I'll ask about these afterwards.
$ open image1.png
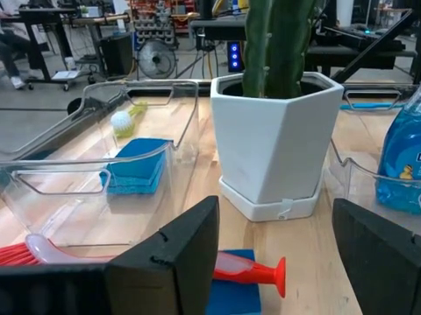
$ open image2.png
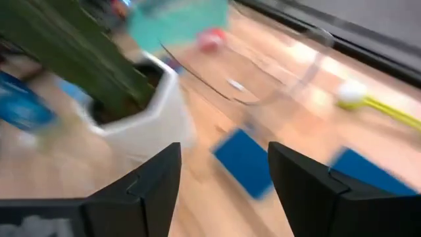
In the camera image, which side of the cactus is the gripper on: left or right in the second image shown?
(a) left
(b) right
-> b
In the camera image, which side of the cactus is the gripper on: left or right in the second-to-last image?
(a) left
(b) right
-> a
